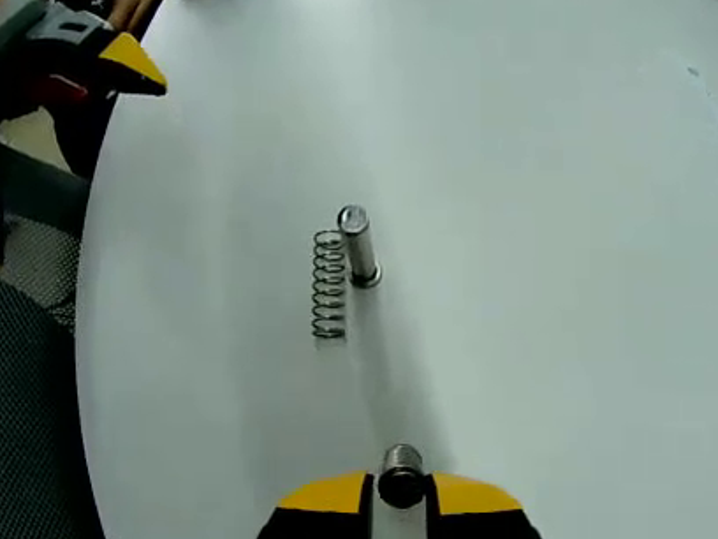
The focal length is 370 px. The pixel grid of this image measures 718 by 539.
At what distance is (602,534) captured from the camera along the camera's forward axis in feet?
0.401

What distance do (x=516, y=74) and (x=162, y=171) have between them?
258 millimetres

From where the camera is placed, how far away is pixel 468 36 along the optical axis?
0.248 metres

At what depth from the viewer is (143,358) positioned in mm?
179

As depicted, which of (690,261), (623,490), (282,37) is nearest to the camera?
(623,490)

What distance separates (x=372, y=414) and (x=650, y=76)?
36.6cm

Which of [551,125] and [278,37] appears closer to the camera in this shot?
[551,125]

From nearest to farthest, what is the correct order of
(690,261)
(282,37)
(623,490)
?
(623,490) → (690,261) → (282,37)

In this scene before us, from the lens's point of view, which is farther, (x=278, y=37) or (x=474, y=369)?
(x=278, y=37)

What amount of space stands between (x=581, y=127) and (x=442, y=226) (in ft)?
0.434

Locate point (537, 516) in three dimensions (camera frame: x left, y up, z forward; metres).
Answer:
(-0.083, -0.117, 0.132)

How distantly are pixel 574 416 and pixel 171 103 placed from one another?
345 mm

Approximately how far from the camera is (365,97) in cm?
22.7

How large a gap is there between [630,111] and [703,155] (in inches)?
3.07

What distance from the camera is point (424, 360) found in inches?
6.53

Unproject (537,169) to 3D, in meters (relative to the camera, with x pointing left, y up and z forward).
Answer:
(-0.104, 0.061, 0.197)

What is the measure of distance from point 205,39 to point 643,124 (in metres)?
0.384

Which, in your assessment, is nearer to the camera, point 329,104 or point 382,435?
point 382,435

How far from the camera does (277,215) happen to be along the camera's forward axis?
20.0 centimetres

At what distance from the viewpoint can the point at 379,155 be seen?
208 millimetres

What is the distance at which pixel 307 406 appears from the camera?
16.4 cm

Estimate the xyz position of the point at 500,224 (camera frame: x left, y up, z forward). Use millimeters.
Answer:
(-75, 25, 186)

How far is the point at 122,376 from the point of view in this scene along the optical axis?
177 mm
